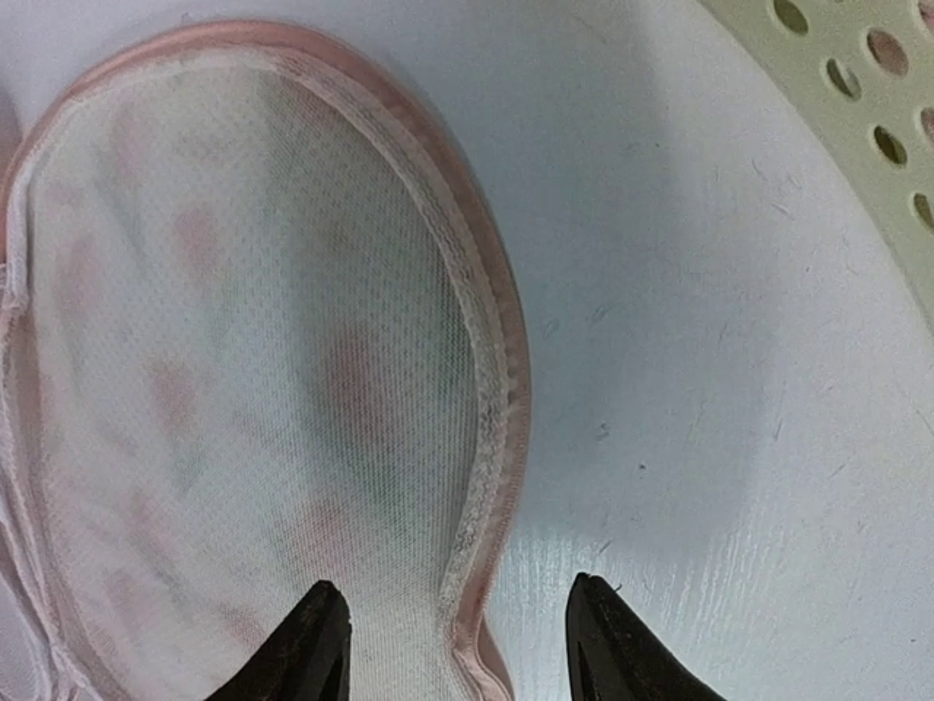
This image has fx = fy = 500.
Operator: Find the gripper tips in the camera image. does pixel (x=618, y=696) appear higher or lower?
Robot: Lower
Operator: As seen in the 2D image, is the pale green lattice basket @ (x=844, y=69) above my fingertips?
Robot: Yes
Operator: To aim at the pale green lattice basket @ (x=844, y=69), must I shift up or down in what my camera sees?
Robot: Up
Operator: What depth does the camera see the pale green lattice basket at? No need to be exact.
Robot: Approximately 6 centimeters
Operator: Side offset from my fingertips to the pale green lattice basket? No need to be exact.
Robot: 7 centimeters right
